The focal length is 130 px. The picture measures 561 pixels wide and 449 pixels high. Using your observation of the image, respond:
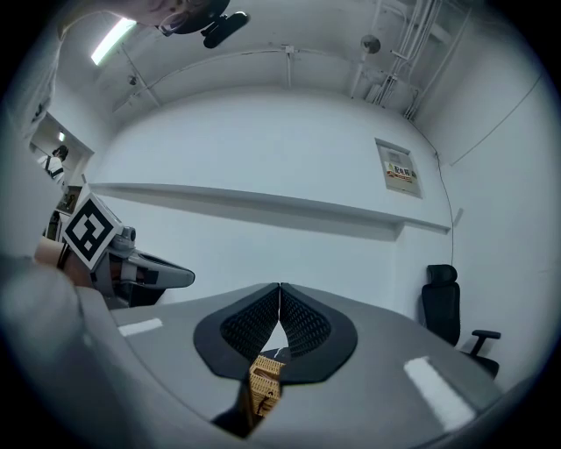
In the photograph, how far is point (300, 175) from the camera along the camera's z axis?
0.820 m

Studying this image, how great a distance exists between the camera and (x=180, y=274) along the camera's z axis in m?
0.152

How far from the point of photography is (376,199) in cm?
76.9

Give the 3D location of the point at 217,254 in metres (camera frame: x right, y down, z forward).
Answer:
(-0.435, 0.241, 0.851)

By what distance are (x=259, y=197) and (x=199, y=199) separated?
52.6 centimetres

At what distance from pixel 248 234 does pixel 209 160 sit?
0.628 m

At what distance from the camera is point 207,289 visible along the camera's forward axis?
782 millimetres

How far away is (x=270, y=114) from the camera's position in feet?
3.326

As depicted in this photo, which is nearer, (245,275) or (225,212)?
(245,275)

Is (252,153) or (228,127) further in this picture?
(228,127)

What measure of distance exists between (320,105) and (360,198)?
1067 mm

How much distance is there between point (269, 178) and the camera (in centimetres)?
81.8

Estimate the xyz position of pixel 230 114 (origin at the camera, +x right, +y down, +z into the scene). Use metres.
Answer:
(-0.482, -1.031, 1.041)

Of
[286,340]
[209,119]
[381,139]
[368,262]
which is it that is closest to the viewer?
[286,340]

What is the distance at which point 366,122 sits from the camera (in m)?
1.001

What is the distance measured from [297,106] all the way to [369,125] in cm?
73.2

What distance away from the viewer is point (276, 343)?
2.219ft

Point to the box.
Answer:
(263, 387)
